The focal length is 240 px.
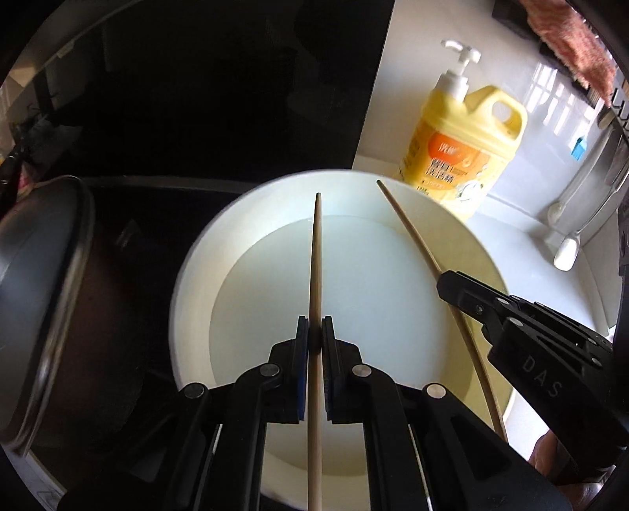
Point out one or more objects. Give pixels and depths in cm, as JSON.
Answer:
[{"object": "wooden chopstick", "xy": [316, 256], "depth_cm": 16.1}, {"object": "round white bowl", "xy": [256, 299], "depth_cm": 20.8}]

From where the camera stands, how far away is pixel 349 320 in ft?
0.680

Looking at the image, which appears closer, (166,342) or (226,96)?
(166,342)

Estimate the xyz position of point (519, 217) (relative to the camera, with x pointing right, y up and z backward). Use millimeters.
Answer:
(421, 93, -357)

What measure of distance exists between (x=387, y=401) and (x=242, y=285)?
0.178 metres

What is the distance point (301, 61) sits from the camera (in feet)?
0.567

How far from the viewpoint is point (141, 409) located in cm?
11.5

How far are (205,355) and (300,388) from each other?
0.133m

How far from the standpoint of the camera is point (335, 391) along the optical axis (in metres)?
0.069

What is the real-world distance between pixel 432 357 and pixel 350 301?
0.097 metres

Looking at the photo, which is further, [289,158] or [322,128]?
[289,158]

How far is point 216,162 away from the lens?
287 mm

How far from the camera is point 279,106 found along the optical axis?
0.218m

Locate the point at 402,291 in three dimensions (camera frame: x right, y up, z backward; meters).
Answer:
(0.088, -0.029, -0.230)

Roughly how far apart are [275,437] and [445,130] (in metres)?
0.327

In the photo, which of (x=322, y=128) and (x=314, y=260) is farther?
(x=322, y=128)

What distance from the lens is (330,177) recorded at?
23.2cm

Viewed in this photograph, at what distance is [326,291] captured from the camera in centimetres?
22.0
